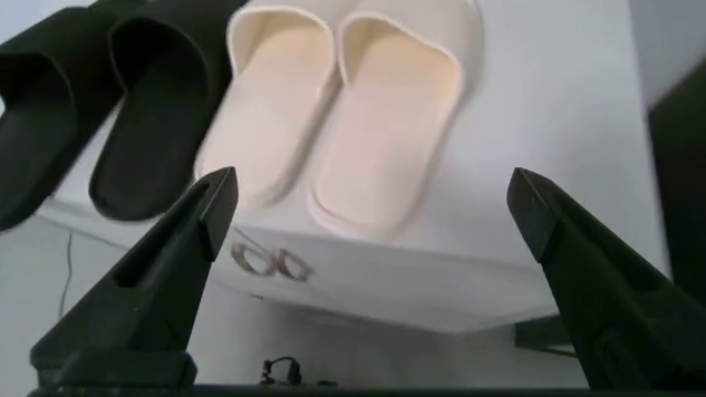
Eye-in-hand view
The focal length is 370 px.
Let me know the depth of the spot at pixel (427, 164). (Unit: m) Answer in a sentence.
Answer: The estimated depth of the spot at pixel (427, 164) from the camera is 0.291 meters.
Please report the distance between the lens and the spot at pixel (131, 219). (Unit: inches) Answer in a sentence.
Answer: Seen from the camera, the spot at pixel (131, 219) lies at a depth of 11.7 inches.
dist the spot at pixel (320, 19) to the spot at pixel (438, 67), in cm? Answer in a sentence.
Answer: A string stretched from the spot at pixel (320, 19) to the spot at pixel (438, 67) would measure 10.7 centimeters.
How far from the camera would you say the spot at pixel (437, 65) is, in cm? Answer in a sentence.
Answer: In camera coordinates, the spot at pixel (437, 65) has a depth of 31.5 centimeters.
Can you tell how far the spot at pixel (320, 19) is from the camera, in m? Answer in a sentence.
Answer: Along the camera's viewing axis, the spot at pixel (320, 19) is 0.292 meters out.
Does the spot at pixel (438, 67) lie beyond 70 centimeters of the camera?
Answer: No.
